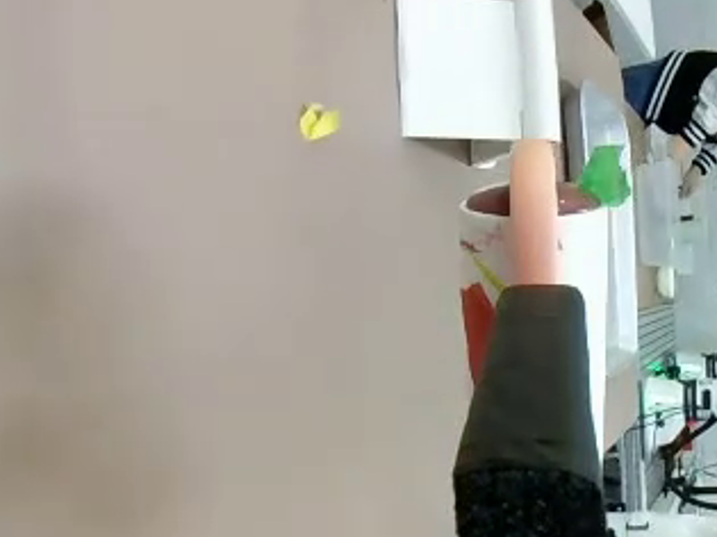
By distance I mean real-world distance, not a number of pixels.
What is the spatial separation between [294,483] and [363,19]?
0.279m

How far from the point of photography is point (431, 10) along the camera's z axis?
54.3 cm

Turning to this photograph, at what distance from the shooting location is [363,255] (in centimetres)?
48.5

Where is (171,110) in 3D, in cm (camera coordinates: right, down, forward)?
(-8.0, -6.7, 34.1)

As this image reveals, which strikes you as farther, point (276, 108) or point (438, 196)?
point (438, 196)

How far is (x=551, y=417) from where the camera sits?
110 millimetres

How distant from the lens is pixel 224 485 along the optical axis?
0.356 meters

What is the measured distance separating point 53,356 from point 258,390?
0.412ft

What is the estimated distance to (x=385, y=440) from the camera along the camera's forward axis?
0.492 m

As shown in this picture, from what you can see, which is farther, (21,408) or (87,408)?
(87,408)

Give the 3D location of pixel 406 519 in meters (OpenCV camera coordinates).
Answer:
(0.028, 0.159, 0.508)

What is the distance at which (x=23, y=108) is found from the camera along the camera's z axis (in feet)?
0.889

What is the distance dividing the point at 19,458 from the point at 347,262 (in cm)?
24.3

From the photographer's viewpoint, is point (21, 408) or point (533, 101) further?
point (533, 101)

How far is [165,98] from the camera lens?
33.8 cm

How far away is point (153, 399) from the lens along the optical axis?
1.058 ft

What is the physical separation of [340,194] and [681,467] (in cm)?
251.1

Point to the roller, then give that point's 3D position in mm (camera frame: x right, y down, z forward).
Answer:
(531, 392), at (25, 18, 119)
